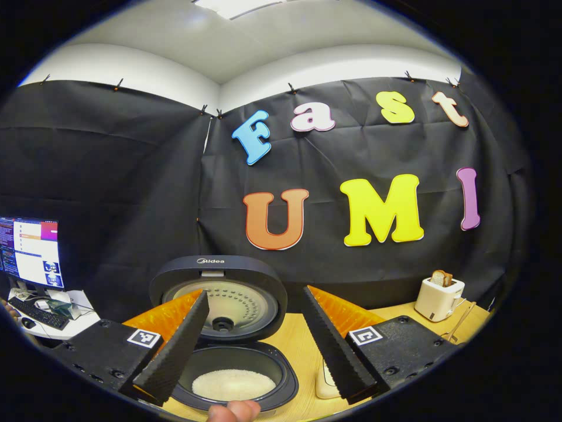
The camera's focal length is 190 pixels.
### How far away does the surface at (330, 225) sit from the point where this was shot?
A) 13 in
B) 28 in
B) 28 in

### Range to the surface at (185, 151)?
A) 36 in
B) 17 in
A) 36 in

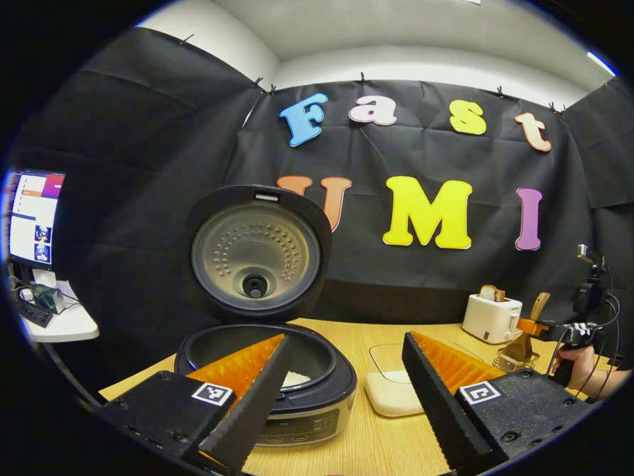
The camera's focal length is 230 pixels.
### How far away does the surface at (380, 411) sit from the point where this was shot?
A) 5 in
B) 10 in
B) 10 in

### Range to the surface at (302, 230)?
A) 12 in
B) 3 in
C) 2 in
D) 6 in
A) 12 in

